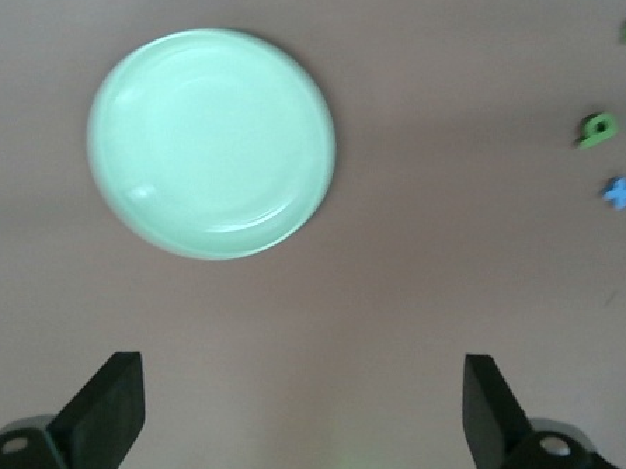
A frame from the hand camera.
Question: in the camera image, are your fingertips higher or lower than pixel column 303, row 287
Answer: The fingertips are lower in the camera image.

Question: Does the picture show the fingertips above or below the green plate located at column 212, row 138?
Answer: The fingertips appear below the green plate located at column 212, row 138 in the picture.

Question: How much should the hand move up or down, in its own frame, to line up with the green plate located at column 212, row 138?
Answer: Move the gripper 7.0 cm up.

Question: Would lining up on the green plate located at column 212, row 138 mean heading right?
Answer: No.

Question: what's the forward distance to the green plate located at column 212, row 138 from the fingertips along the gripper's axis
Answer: Close to 31.9 cm.

